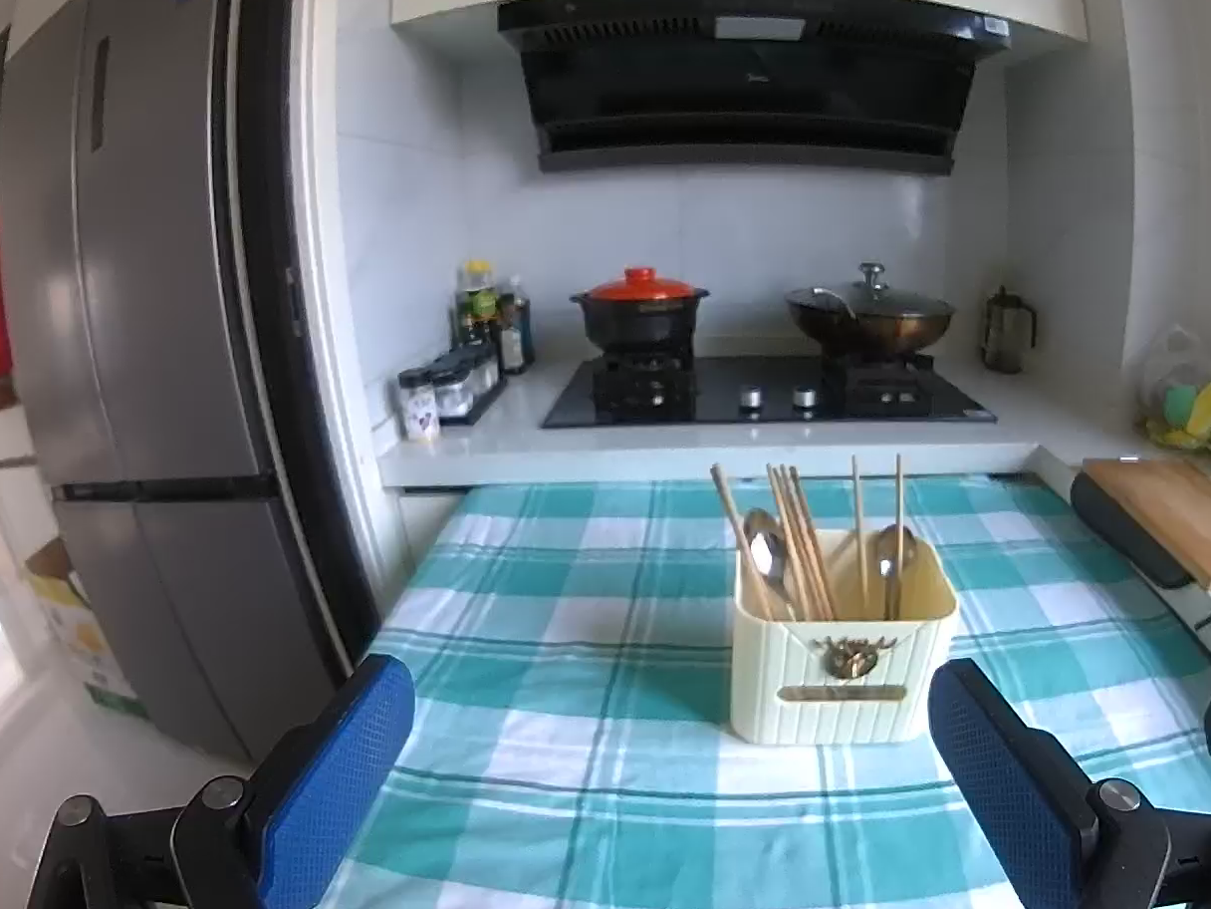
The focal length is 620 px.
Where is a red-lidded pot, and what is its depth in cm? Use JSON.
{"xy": [635, 314], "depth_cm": 103.6}
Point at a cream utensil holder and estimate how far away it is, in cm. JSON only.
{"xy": [847, 679], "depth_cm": 41.3}
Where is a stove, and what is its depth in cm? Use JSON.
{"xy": [669, 386], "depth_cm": 109.2}
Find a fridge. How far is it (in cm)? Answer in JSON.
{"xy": [182, 458], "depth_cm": 83.5}
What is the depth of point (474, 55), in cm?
104.5
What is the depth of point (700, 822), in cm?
39.0
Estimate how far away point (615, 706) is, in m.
0.502
